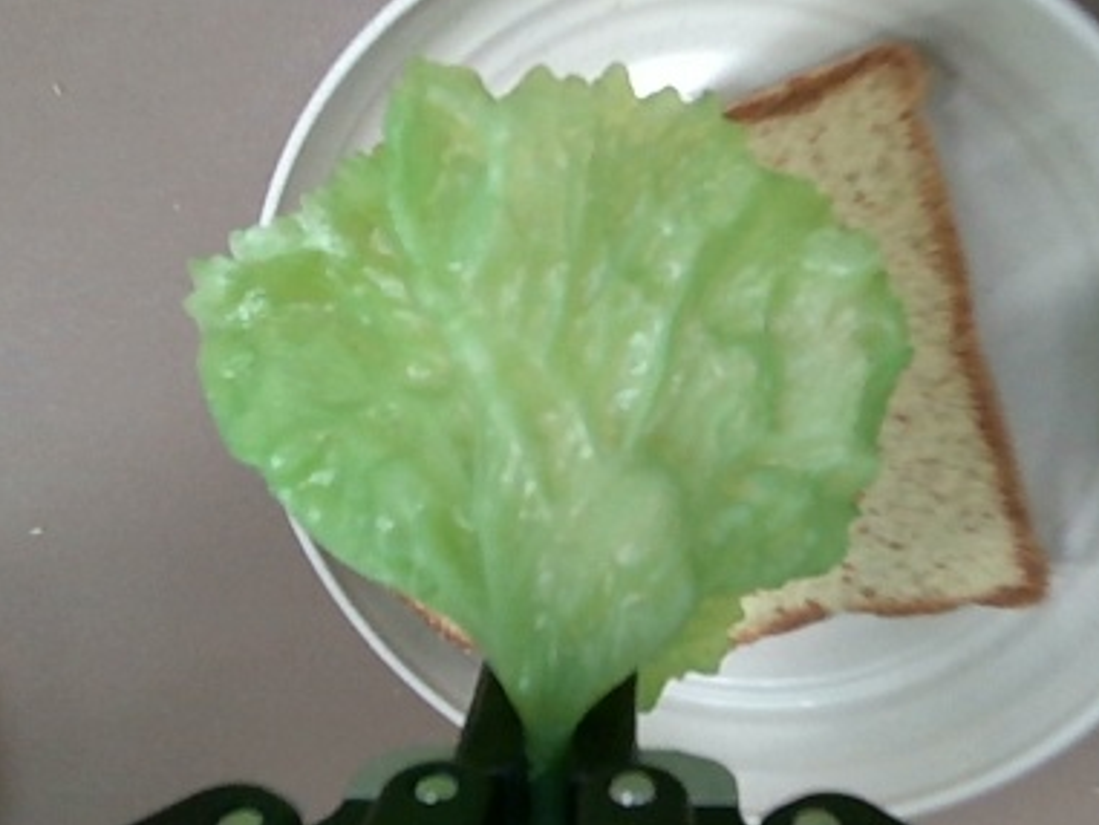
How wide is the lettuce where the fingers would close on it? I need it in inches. approximately 2.9 inches
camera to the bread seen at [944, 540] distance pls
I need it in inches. approximately 8.8 inches
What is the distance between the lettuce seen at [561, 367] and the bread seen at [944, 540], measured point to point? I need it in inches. approximately 4.5 inches
